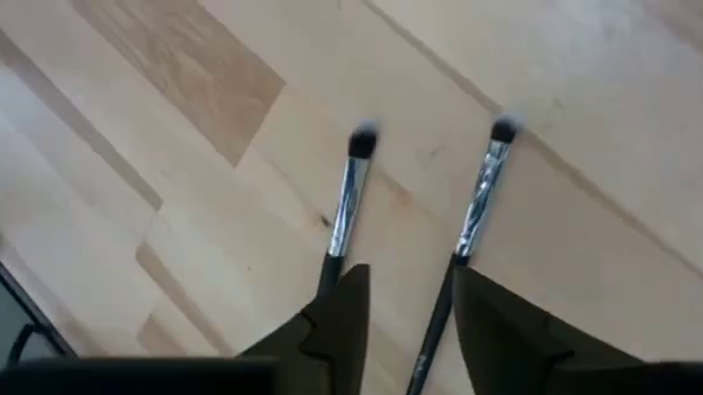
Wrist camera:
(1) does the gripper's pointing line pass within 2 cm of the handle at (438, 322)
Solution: No.
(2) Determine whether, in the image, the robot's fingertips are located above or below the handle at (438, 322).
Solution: Above.
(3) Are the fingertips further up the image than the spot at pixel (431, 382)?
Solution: Yes.
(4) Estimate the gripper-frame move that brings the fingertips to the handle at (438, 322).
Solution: Right: 1.3 cm / down: 3.4 cm / forward: 2.8 cm.
